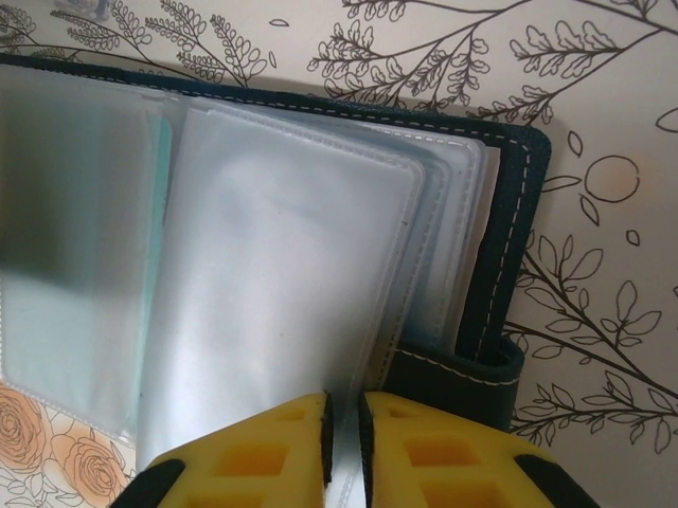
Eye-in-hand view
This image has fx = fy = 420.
1. Measure the straight-line distance from the teal strip at 161,201 to point 218,379.
4.5 centimetres
2. Between point 183,240 and point 525,357, what's the distance?
8.1 centimetres
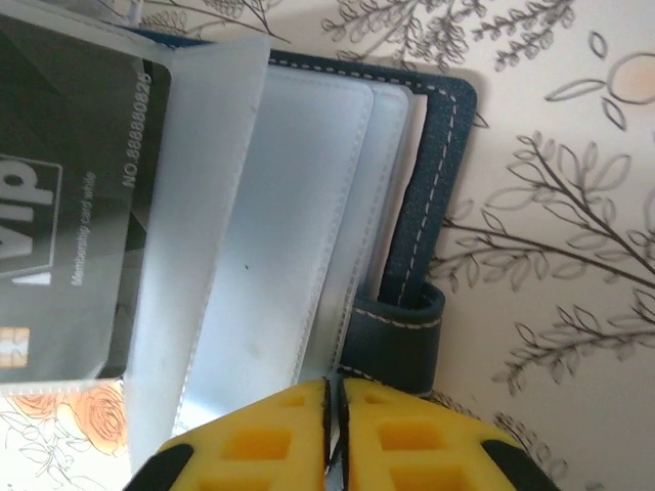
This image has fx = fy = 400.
3. Measure the straight-line distance from point 350,311 to the black credit card at 61,205.
7.2 centimetres
4. Between point 316,141 and point 149,81, what's the distance?
4.5 centimetres
